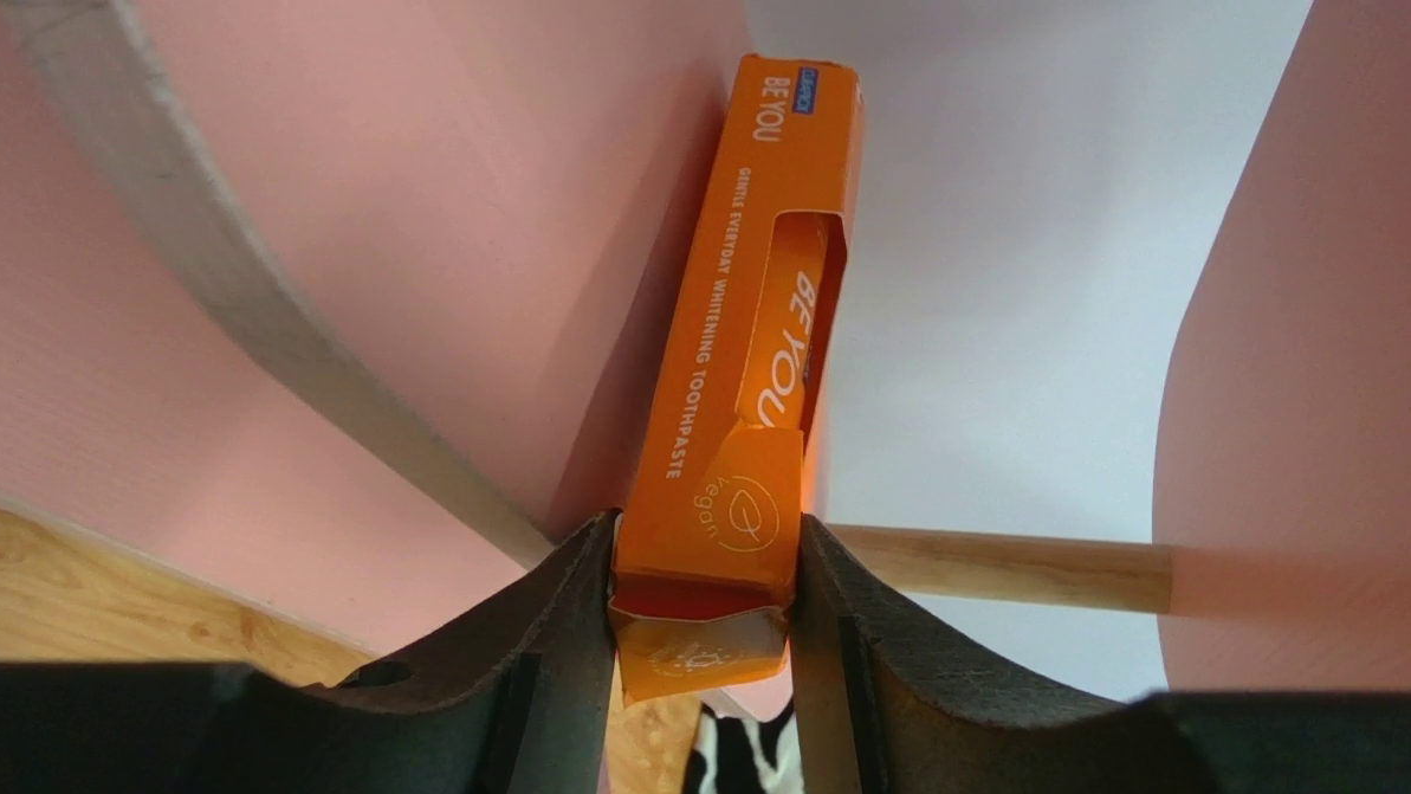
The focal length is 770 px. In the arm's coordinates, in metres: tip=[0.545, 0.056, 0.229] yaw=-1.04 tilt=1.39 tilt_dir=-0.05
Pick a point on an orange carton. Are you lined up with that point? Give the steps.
Orange carton: pixel (723, 492)
Spot straight below the gripper: (52, 515)
Offset right in the picture ≈ -0.017 m, after correcting for the viewing angle (in raw pixels, the point is right of the landing spot)
Offset up in the picture ≈ 0.007 m
Picture right, in the arm's axes = (cos(yaw), sin(yaw)) = (cos(-1.04), sin(-1.04)) = (0.506, -0.862)
Picture up, in the arm's axes = (-sin(yaw), cos(yaw)) = (0.862, 0.506)
Move = offset right × picture right + offset up × picture up = -0.017 × (0.506, -0.862) + 0.007 × (0.862, 0.506) = (-0.003, 0.018) m
Target = tip + move = (0.545, 0.056) + (-0.003, 0.018) = (0.542, 0.074) m
Length of the move = √((-0.003)² + 0.018²) = 0.018 m
Lined up (within 0.02 m)? 0.018 < 0.02, so yes
